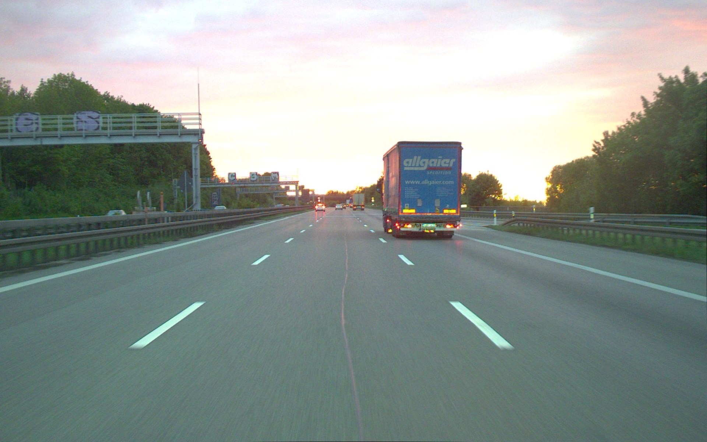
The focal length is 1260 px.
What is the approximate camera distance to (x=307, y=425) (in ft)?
28.4

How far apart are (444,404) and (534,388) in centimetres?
113

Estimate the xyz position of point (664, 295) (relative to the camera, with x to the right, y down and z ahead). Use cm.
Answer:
(514, 128, 2071)

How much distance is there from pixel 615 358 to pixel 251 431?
539 cm

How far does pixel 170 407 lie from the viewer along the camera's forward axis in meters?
9.50

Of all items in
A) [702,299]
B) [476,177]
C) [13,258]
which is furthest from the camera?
[476,177]

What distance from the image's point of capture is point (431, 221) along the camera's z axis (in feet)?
167

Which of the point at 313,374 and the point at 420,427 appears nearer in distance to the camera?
the point at 420,427

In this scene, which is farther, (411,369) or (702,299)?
(702,299)

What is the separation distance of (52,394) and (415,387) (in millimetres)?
2930

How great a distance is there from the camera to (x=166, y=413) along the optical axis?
9.07 m

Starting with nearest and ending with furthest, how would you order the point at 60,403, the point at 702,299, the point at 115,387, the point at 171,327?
the point at 60,403, the point at 115,387, the point at 171,327, the point at 702,299

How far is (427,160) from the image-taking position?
50660 millimetres

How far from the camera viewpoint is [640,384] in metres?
10.6

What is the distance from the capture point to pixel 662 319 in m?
16.4

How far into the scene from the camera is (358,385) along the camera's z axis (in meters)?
10.6

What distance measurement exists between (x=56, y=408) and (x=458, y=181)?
4189 cm

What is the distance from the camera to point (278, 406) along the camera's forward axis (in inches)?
370

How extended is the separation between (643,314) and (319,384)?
307 inches

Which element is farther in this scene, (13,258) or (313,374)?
(13,258)

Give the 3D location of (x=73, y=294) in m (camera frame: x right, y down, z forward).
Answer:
(-4.64, 1.29, 21.09)

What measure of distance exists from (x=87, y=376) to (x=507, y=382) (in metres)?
3.66

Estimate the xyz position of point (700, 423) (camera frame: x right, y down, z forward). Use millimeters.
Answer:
(2400, 1412, 8661)
